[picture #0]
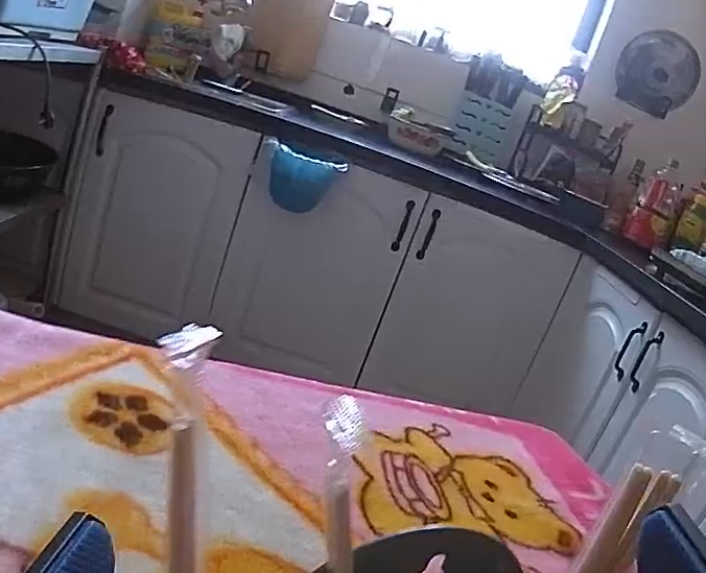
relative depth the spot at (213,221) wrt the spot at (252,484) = 1.06 m
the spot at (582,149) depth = 1.90 m
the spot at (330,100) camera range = 1.98 m
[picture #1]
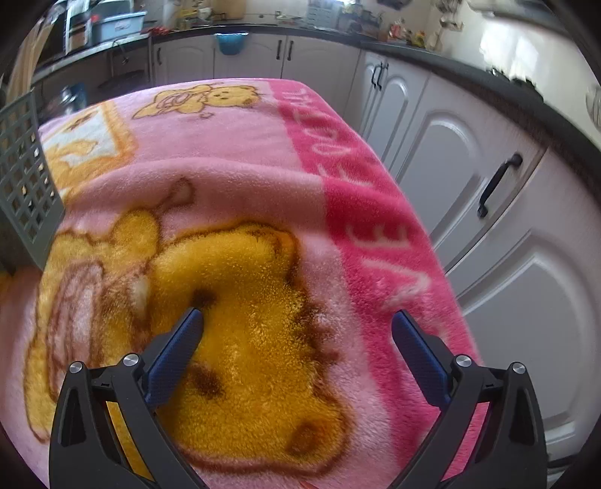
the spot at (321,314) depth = 0.11 m
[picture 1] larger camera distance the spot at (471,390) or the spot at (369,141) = The spot at (369,141)
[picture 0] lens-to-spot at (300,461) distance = 0.49 m
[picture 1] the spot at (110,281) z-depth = 0.10 m
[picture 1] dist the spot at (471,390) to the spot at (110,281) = 0.18 m
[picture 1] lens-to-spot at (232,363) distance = 0.09 m
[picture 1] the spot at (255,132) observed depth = 0.22 m
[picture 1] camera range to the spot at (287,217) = 0.15 m
